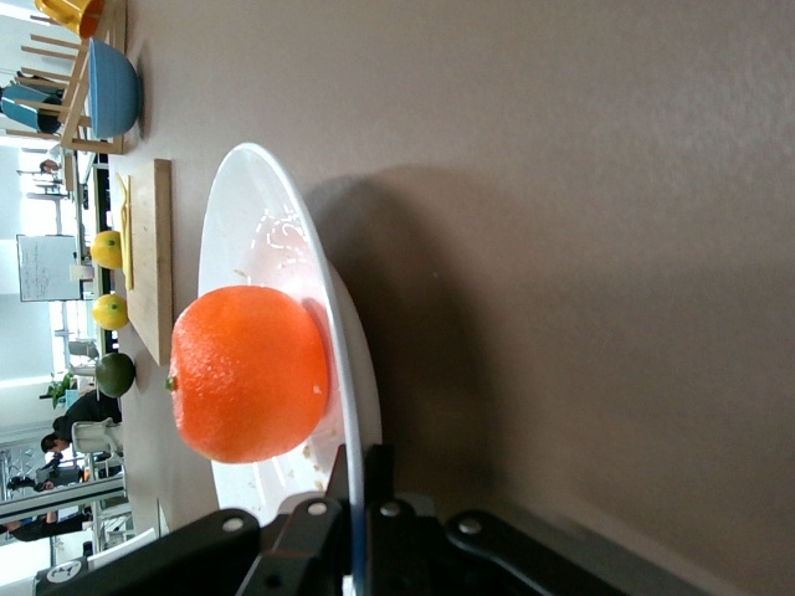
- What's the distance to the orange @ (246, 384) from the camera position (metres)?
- about 0.17 metres
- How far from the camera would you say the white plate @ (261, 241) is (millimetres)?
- about 229 millimetres
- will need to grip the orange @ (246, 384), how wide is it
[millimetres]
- about 58 millimetres
